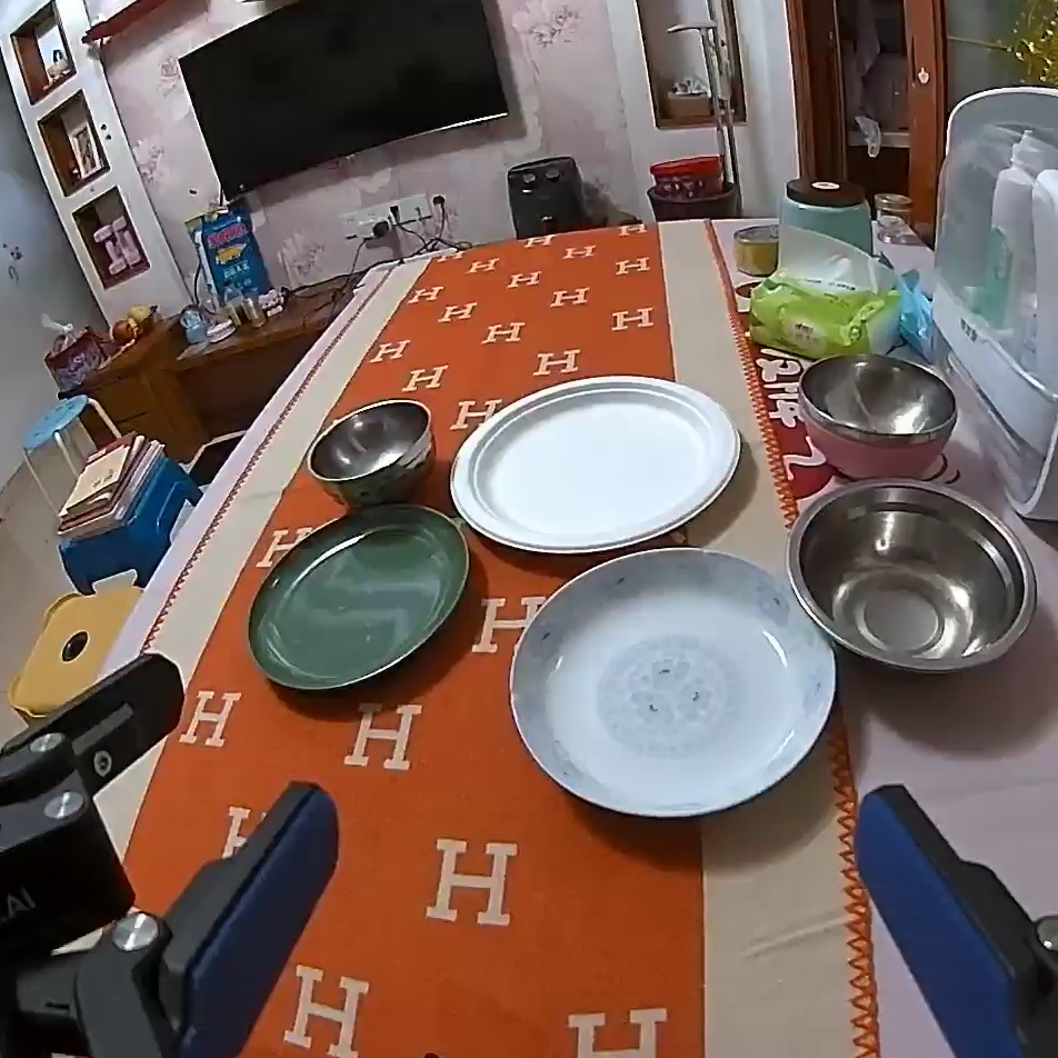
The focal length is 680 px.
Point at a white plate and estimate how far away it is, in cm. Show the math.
Pixel: (596, 462)
Endpoints: (451, 486), (741, 445)
Size in pixels = √((741 − 451)² + (486 − 445)²) = 293 px
Real size ≈ 22.5 cm
Distance = focal length × real size / size in pixels = 680 × 22.5 / 293 = 52.2 cm
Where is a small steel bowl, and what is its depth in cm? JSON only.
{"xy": [371, 448], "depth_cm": 55.5}
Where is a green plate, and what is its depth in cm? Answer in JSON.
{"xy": [360, 598], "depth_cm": 47.3}
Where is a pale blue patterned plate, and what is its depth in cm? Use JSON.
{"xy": [674, 681], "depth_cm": 38.1}
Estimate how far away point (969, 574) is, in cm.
38.3
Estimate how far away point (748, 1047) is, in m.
0.249
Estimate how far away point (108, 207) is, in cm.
182.4
